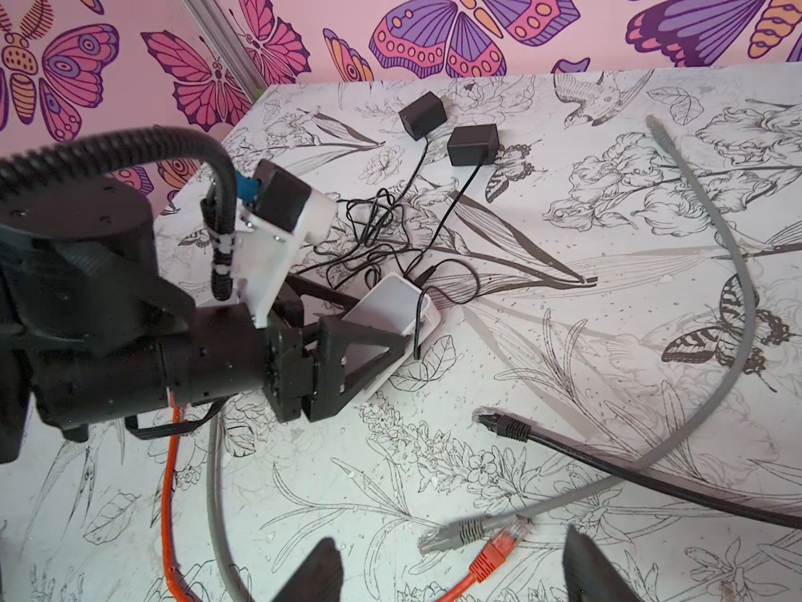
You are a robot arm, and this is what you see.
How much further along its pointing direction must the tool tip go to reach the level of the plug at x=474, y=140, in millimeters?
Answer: I'd say 399 mm.
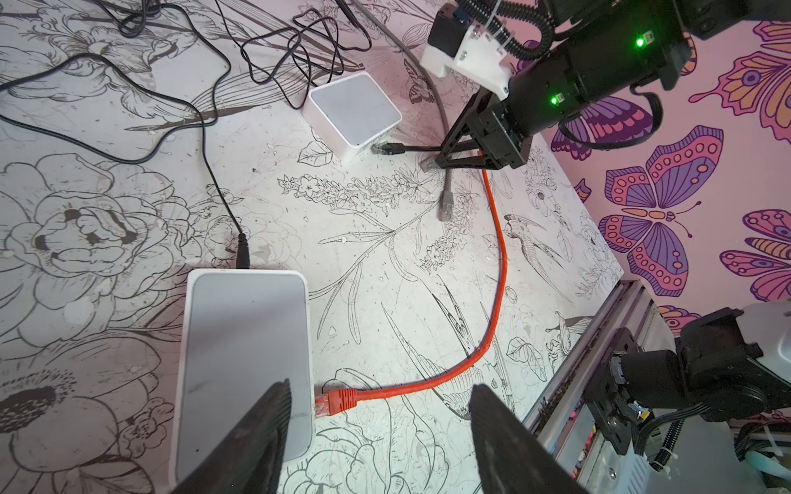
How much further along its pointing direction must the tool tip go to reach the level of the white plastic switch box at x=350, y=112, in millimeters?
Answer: I'd say 248 mm.
